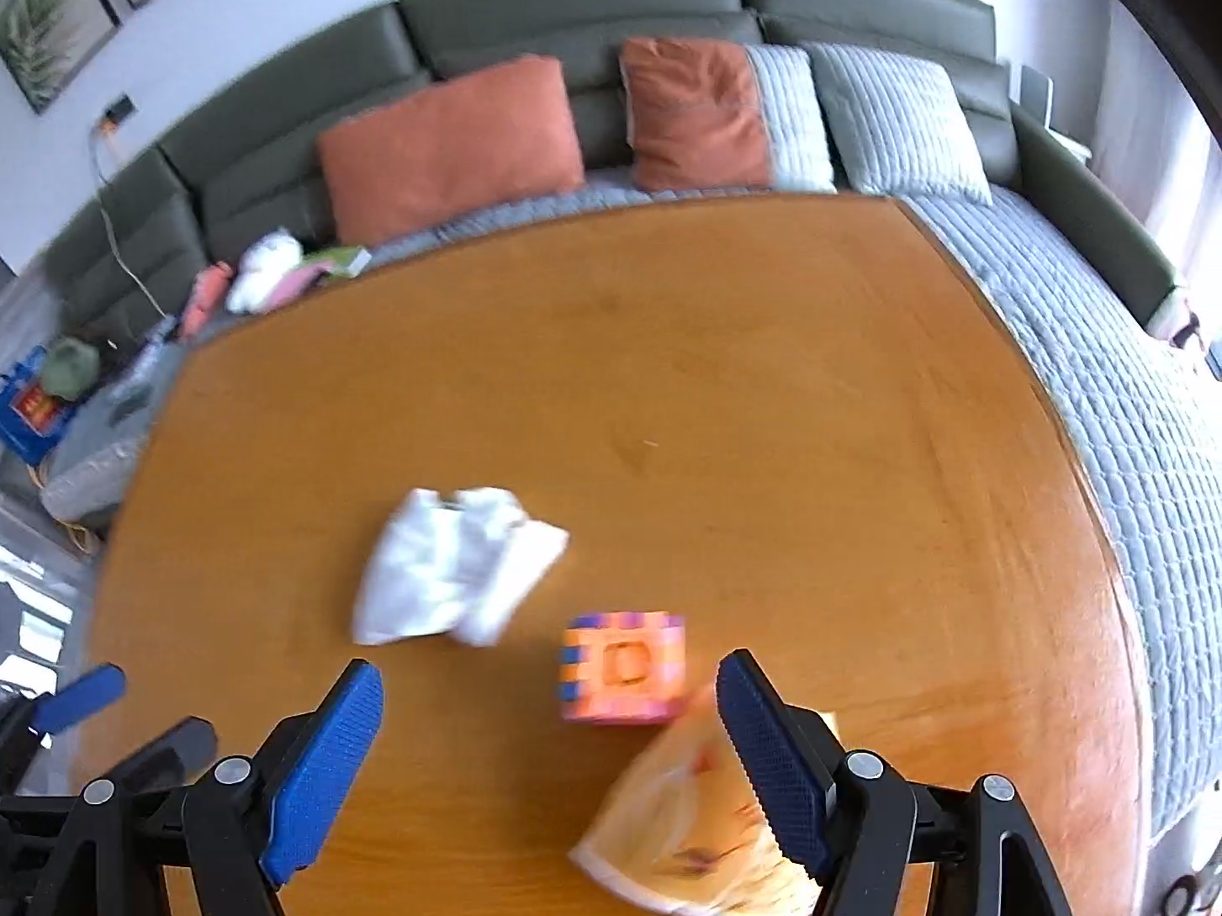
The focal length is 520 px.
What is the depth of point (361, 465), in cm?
31.3
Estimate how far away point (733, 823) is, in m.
0.15
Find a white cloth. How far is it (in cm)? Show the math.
Position in the image: (455, 563)
Endpoints: (404, 638), (507, 490)
Size in the image = sqrt((507 - 404)^2 + (638 - 490)^2) = 180 px
Actual size ≈ 8.7 cm
Distance from the camera = focal length * actual size / size in the image = 520 * 8.7 / 180 = 25.1 cm
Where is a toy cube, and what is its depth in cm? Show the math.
Position in the image: (623, 662)
Endpoints: (562, 669), (684, 667)
Size in the image = sqrt((684 - 562)^2 + (669 - 667)^2) = 122 px
Actual size ≈ 4.5 cm
Distance from the camera = focal length * actual size / size in the image = 520 * 4.5 / 122 = 19.2 cm
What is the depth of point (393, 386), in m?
0.34
